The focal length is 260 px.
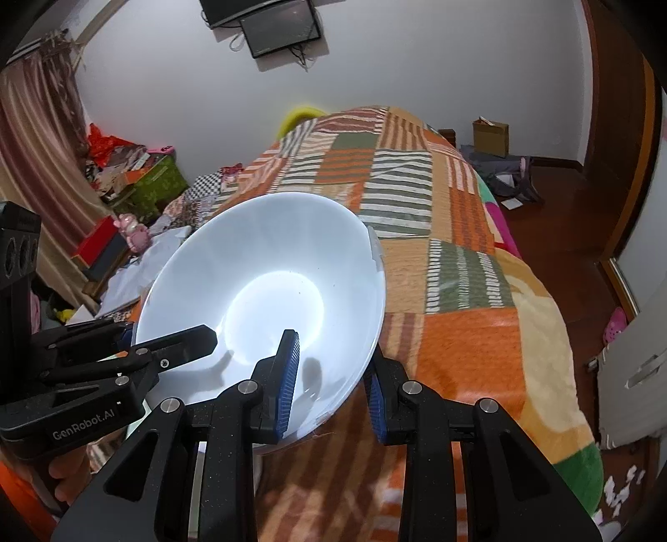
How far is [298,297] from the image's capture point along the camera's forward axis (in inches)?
6.14

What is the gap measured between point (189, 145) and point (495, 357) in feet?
6.415

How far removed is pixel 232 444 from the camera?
2.07 inches

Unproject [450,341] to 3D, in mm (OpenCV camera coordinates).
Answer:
(116, 60, 215)

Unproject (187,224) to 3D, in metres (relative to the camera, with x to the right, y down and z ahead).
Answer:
(-0.609, -0.230, 1.005)

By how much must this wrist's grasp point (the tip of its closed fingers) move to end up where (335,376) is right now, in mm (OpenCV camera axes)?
(3, 10, -14)

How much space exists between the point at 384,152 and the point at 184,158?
5.427ft

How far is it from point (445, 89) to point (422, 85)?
0.140 meters

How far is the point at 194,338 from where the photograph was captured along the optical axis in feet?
0.416

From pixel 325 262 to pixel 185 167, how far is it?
1.948 meters

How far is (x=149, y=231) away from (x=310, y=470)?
122.2cm

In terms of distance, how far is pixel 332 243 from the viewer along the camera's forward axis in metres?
0.141

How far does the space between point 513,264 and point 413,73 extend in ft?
4.495

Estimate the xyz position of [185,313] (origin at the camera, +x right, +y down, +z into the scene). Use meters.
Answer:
(-0.095, 0.025, 0.155)

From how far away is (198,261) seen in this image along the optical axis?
161 millimetres

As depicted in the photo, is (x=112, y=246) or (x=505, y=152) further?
(x=505, y=152)

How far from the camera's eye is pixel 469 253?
0.961 feet

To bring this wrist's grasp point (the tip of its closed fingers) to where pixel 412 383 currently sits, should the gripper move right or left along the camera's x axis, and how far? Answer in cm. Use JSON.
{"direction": "right", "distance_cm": 2.8}

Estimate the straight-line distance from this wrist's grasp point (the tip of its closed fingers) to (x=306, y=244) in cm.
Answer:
6.3

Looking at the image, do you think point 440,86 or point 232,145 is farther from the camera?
point 232,145

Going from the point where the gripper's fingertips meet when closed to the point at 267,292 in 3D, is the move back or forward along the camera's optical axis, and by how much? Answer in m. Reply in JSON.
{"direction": "forward", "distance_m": 0.035}

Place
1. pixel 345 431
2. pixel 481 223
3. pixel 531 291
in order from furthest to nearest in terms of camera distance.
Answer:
1. pixel 481 223
2. pixel 531 291
3. pixel 345 431

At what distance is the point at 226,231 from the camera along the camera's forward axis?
16.2cm

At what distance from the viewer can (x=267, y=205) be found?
15.5cm

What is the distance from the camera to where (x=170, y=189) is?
4.796 feet

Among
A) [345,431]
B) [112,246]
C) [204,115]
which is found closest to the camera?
[345,431]

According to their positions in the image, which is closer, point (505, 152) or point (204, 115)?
point (505, 152)
